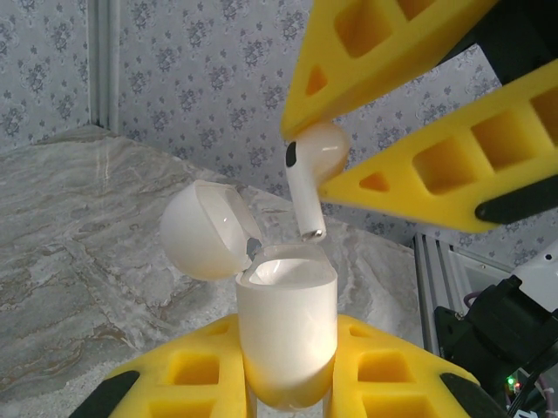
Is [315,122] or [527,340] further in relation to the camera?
[527,340]

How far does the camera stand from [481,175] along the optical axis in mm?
68

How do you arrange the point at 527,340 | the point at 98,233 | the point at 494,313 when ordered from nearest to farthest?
the point at 527,340 < the point at 494,313 < the point at 98,233

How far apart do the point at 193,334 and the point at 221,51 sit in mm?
664

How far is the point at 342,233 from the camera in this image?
631 millimetres

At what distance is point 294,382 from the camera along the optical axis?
64 mm

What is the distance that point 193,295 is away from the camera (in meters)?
0.423

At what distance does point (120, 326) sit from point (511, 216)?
38.7 centimetres

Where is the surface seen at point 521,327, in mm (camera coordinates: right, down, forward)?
(243, 121, 345)

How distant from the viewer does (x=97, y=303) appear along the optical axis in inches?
14.85

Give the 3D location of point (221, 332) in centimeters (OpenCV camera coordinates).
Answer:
(-1.4, 2.8, 7.8)

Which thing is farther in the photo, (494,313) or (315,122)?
(494,313)

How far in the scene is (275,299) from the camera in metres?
0.062

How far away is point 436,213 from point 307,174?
3.0 cm

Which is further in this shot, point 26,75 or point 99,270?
point 26,75

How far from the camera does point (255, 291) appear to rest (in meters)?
0.064

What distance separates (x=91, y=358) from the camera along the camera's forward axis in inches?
12.88

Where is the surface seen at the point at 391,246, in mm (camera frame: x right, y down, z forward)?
(204, 69, 643)

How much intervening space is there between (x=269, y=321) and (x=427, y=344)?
1.562 ft

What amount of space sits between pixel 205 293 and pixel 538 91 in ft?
1.368

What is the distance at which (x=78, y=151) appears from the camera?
61.3 centimetres

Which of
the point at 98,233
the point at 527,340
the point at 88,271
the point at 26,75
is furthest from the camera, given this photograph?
the point at 26,75

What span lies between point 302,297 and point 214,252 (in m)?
0.018
